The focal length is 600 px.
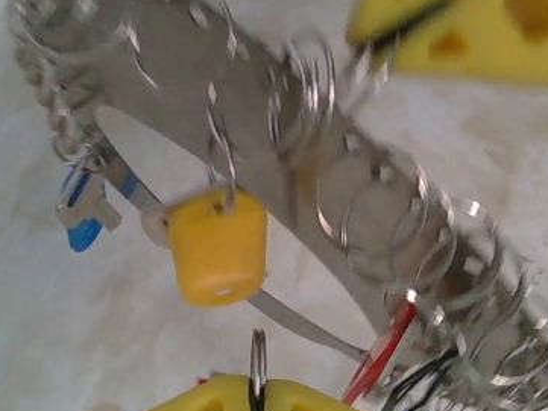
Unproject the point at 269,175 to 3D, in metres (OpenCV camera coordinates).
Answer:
(-0.001, -0.006, 0.124)

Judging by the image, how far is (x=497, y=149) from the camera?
320 mm

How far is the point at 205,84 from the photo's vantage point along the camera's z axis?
11.6 centimetres

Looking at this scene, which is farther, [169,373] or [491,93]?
[491,93]

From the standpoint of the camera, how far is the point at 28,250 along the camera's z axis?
25.5 cm

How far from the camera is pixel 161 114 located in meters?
0.122

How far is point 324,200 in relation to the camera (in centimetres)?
12.3

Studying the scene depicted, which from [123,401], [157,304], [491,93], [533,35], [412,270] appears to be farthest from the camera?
[491,93]

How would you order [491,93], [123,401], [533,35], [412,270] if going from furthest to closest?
[491,93]
[123,401]
[412,270]
[533,35]

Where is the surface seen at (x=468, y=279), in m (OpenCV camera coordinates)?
(0.040, 0.015, 0.125)

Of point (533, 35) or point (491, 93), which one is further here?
point (491, 93)

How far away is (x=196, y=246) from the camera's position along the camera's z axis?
0.139 m

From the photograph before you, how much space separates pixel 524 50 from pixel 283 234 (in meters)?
0.188

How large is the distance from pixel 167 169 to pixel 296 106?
0.178 metres

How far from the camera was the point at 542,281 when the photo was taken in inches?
11.27

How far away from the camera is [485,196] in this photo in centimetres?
30.4

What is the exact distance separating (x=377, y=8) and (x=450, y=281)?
2.29 inches

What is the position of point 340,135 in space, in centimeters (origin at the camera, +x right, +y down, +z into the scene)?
(1.3, -1.4, 11.7)

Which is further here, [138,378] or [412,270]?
[138,378]

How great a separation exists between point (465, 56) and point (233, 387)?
64 mm

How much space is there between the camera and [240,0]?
343 mm

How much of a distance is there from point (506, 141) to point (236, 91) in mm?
246

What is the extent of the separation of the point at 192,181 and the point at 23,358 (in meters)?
0.107
